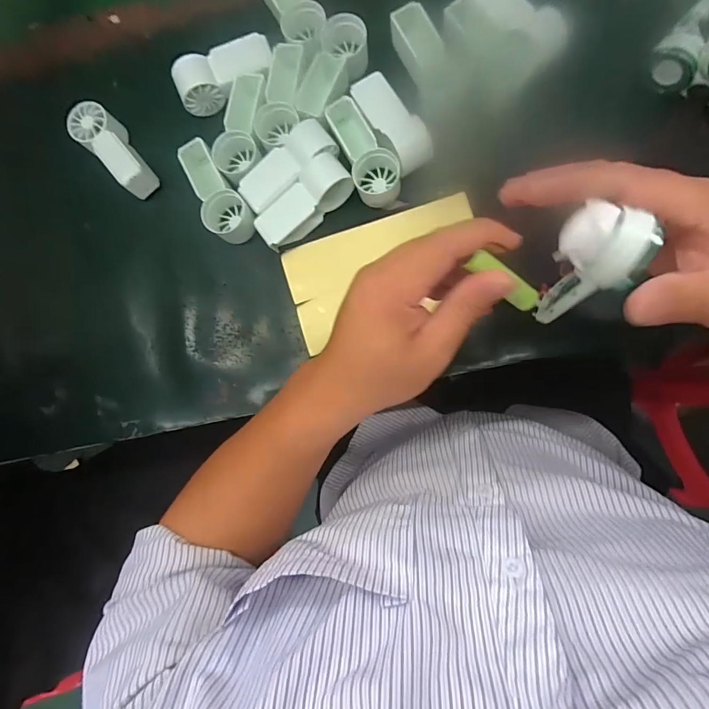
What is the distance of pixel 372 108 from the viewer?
35.5 centimetres

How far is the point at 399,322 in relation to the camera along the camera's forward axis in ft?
0.688

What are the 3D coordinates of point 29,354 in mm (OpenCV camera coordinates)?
(-347, 0, 435)

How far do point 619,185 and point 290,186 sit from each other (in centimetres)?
25.2

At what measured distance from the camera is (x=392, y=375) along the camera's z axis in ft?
0.762

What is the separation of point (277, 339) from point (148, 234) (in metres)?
0.173

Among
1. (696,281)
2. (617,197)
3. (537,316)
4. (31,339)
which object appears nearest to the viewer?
(696,281)

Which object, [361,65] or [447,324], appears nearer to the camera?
[447,324]

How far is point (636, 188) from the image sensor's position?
0.201 meters

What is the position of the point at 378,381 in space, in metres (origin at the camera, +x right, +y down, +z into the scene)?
(0.014, 0.016, 0.236)

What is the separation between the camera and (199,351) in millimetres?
384

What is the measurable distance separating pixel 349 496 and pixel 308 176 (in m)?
0.277

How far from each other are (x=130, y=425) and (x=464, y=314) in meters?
0.330

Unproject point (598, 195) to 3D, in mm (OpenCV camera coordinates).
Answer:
(124, -80, 206)

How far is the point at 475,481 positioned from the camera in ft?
1.014

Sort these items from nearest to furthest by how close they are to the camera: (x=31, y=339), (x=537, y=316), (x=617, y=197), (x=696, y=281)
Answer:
(x=696, y=281) → (x=617, y=197) → (x=537, y=316) → (x=31, y=339)

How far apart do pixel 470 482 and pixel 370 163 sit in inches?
11.44

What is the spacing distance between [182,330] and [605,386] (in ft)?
1.704

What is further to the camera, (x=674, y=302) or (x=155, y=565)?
(x=155, y=565)

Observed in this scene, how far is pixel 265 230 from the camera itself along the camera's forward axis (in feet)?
1.188

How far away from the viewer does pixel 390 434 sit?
480mm

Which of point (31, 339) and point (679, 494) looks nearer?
point (31, 339)

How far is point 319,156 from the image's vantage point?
346 millimetres
